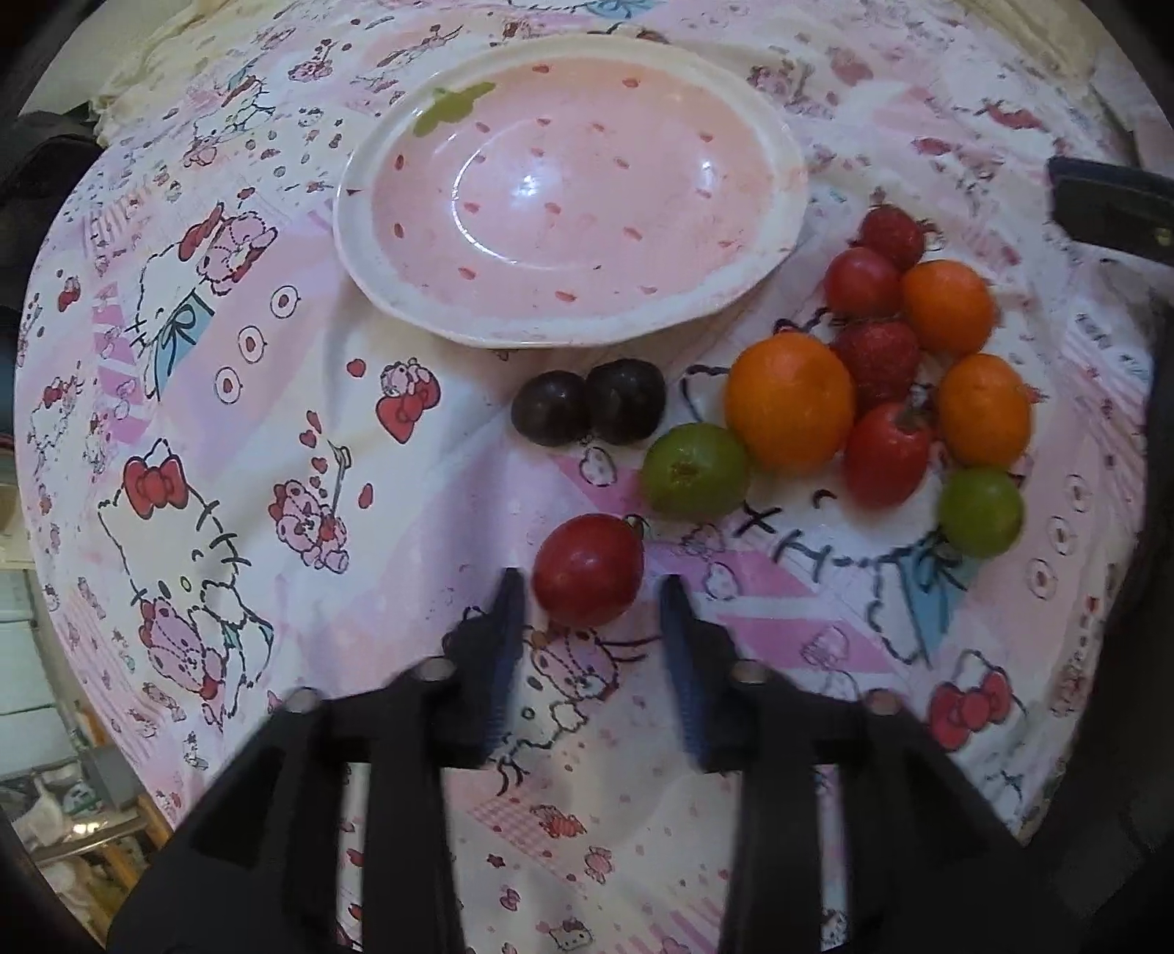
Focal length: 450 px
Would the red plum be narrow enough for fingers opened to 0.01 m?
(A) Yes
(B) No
(B) No
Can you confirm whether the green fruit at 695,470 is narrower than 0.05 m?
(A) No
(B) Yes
(B) Yes
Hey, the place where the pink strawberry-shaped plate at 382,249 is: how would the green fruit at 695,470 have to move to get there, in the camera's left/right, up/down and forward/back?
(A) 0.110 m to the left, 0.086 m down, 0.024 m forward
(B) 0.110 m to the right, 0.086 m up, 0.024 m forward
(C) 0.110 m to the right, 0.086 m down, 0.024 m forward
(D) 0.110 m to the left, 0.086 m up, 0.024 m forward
(D) 0.110 m to the left, 0.086 m up, 0.024 m forward
